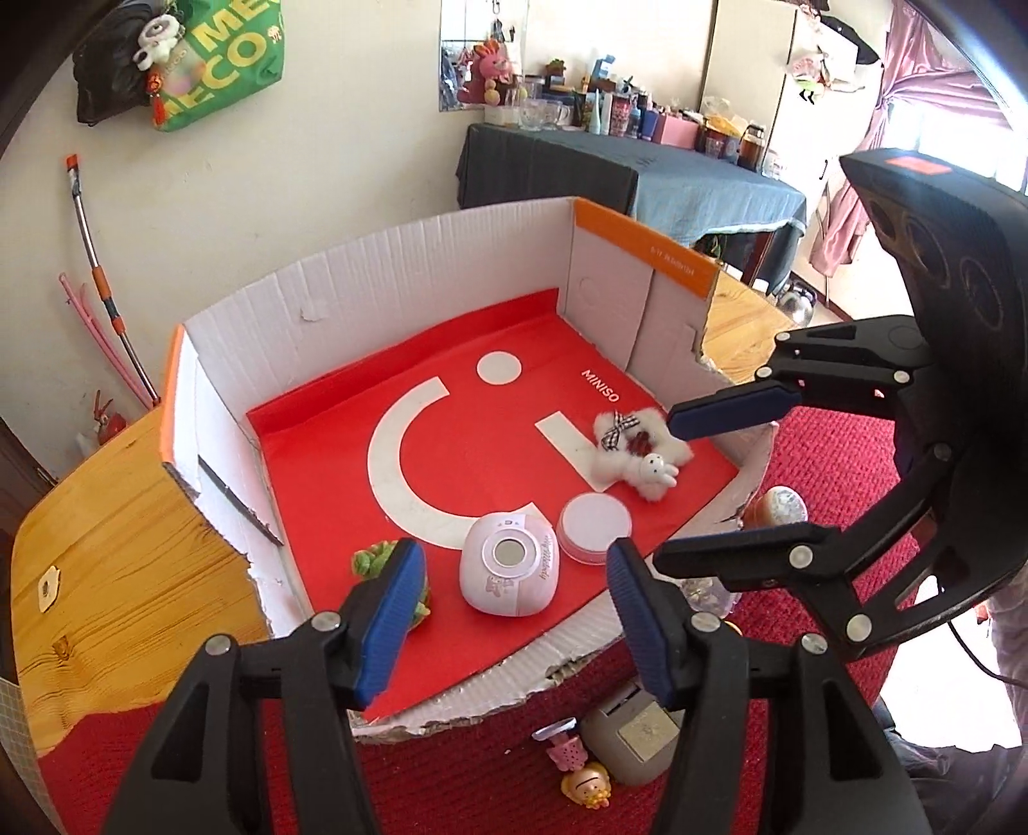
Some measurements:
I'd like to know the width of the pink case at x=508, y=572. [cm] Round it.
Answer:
5
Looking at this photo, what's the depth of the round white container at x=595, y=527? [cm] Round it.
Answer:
20
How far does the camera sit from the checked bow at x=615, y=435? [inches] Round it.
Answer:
9
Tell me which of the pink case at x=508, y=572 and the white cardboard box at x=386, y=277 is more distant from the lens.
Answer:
white cardboard box
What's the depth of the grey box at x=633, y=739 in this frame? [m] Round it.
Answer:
0.13
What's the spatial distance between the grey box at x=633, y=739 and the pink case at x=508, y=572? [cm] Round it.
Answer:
10
